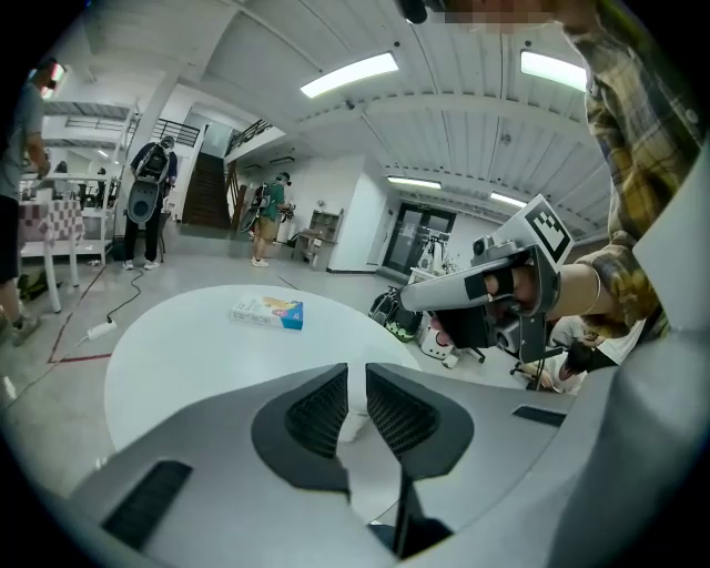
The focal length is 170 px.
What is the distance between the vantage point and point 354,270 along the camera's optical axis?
4385mm

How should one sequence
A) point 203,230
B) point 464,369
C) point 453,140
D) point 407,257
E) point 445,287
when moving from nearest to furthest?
point 445,287
point 464,369
point 453,140
point 203,230
point 407,257

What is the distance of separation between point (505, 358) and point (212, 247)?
4961 millimetres

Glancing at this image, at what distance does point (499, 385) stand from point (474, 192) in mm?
3675

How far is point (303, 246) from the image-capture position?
12.108 ft

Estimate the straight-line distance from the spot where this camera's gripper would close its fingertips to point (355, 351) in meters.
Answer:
0.20

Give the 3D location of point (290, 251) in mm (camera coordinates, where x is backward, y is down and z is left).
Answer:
(-3563, -696, 1491)

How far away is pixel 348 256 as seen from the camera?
397.4cm

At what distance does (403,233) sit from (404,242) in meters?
0.29

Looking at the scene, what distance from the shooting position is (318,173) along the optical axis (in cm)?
356.7

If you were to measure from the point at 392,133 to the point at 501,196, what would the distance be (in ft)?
7.17

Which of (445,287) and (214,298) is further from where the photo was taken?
(214,298)

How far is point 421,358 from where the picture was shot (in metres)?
1.47

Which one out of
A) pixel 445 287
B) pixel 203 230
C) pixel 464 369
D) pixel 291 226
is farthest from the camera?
pixel 291 226

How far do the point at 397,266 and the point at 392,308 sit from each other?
12.284ft

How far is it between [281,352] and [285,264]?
3.23 m

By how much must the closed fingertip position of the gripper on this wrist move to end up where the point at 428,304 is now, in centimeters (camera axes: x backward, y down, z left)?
(-2.8, -3.4, -5.5)

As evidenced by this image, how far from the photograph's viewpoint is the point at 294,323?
0.29 meters

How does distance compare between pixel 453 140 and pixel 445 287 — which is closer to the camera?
pixel 445 287

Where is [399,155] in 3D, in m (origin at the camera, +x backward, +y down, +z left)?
(-2.882, -2.586, -0.880)

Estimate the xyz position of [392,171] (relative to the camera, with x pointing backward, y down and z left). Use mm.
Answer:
(-3476, -2617, -833)

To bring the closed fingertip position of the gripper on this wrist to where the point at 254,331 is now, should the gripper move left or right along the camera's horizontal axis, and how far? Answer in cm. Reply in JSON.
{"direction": "left", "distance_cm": 18.0}

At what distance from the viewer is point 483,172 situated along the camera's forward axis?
226.1 cm

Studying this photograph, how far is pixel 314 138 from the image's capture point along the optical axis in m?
2.83

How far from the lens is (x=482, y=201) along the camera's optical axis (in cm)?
311.6

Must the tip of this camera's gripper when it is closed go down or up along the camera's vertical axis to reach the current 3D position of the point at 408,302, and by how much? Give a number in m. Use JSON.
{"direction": "up", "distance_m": 0.035}

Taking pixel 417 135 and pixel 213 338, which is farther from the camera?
pixel 417 135
